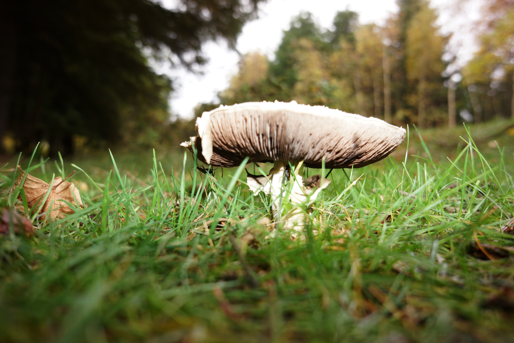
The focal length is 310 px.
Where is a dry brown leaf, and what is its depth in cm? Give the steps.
Pixel: (54, 195)
Opposite edges: (14, 181), (83, 207)
Apparent size = √((83 - 14)² + (207 - 181)²) = 74 px
Physical size ≈ 4.3 cm
Depth = focal length × physical size / apparent size = 310 × 4.3 / 74 = 18.0 cm
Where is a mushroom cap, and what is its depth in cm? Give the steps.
Pixel: (292, 136)
Opposite edges: (184, 142), (403, 138)
Apparent size = √((403 - 184)² + (142 - 138)²) = 219 px
Physical size ≈ 12.1 cm
Depth = focal length × physical size / apparent size = 310 × 12.1 / 219 = 17.1 cm
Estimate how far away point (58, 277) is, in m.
0.143
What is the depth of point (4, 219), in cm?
15.7
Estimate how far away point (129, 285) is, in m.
0.142
